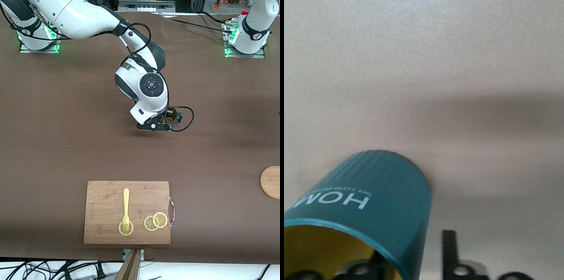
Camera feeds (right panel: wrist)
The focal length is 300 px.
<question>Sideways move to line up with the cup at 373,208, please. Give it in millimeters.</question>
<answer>21 mm left</answer>
